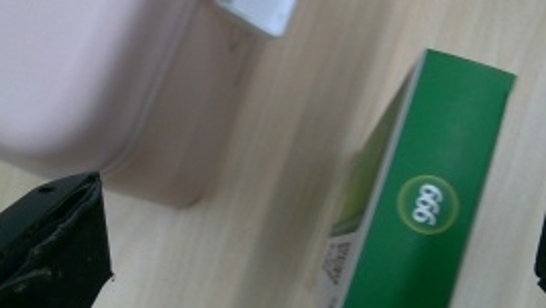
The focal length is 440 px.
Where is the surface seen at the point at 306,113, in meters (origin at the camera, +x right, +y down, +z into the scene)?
(0.021, -0.026, 0.281)

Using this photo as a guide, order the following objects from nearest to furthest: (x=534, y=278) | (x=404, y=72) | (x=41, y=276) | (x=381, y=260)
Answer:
(x=41, y=276) < (x=381, y=260) < (x=534, y=278) < (x=404, y=72)

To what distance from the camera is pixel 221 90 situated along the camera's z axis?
23.3cm

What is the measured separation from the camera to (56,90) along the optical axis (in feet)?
0.439

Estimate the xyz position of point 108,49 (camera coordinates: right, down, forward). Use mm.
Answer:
(-50, -32, 137)

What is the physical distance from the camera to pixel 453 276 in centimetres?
11.8

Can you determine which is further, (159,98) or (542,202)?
(542,202)

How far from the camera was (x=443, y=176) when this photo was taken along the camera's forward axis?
12.5 centimetres

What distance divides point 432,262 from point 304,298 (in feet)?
0.493

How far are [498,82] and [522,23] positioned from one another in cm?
18.6

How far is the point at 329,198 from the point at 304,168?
0.024 m

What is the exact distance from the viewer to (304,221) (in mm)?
267

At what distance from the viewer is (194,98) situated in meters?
0.199

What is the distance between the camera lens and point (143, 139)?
16.1 centimetres

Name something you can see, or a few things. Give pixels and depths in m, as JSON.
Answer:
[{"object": "pink box", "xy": [41, 43], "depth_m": 0.137}, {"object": "green carton", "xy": [418, 217], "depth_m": 0.123}]

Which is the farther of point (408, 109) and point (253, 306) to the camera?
point (253, 306)

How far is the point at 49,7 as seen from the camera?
0.140 metres

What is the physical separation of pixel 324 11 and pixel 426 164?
0.643 ft
